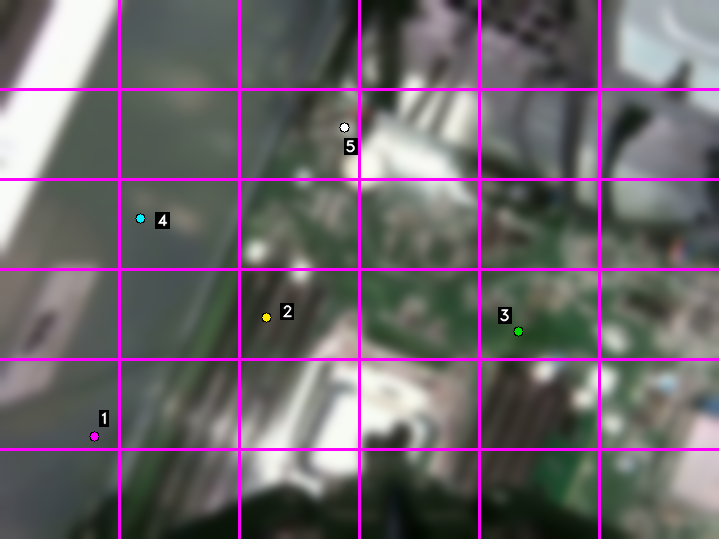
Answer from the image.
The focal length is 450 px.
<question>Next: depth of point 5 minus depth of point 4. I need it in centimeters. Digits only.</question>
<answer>9.7</answer>
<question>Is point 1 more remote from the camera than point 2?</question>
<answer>No</answer>
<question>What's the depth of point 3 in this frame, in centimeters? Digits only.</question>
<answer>21.3</answer>
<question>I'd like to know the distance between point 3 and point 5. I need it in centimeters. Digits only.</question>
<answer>12.7</answer>
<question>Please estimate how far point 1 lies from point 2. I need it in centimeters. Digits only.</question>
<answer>8.0</answer>
